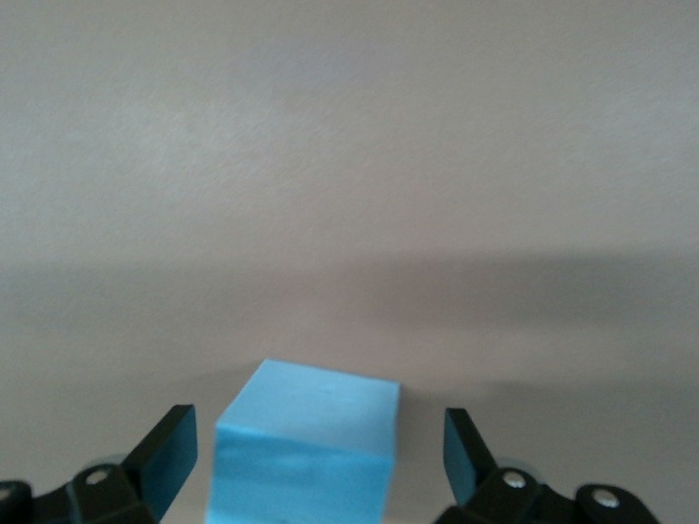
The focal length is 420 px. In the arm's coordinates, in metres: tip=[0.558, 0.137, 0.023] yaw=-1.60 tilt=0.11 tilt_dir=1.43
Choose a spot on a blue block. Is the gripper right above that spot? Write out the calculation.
Blue block: at (306, 448)
Going straight down, the gripper lands at: (324, 417)
Offset right in the image ≈ -0.002 m
Offset up in the image ≈ 0.003 m
Image right, in the arm's axes = (cos(yaw), sin(yaw)) = (cos(-1.60), sin(-1.60)) = (-0.029, -1.000)
Image up, in the arm's axes = (-sin(yaw), cos(yaw)) = (1.000, -0.029)
Move = offset right * image right + offset up * image up = -0.002 * (-0.029, -1.000) + 0.003 * (1.000, -0.029) = (0.003, 0.002) m
Goal = tip + move = (0.558, 0.137) + (0.003, 0.002) = (0.561, 0.139) m
Length of the move = sqrt(0.003^2 + 0.002^2) = 0.004 m
Lined up (within 0.02 m)? 0.004 < 0.02, so yes
